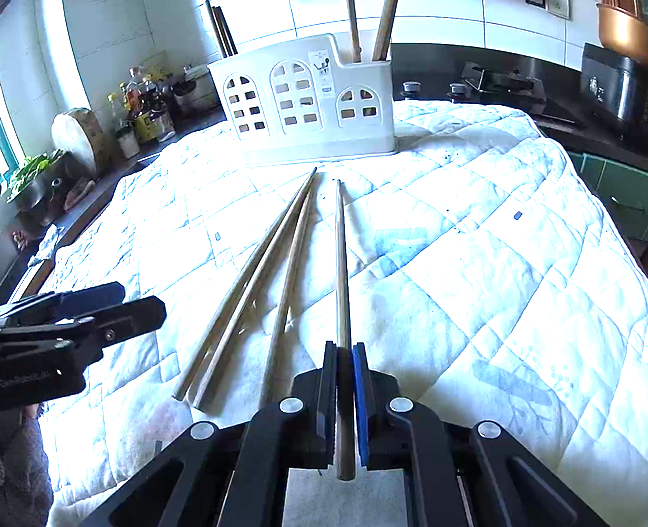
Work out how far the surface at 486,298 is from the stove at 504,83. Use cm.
71.2 cm.
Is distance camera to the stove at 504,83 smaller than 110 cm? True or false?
True.
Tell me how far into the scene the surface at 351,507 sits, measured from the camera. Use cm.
8.7 cm.
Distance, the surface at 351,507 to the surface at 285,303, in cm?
11.8 cm.
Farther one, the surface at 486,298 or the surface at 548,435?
The surface at 486,298.
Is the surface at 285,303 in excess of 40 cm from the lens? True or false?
False.
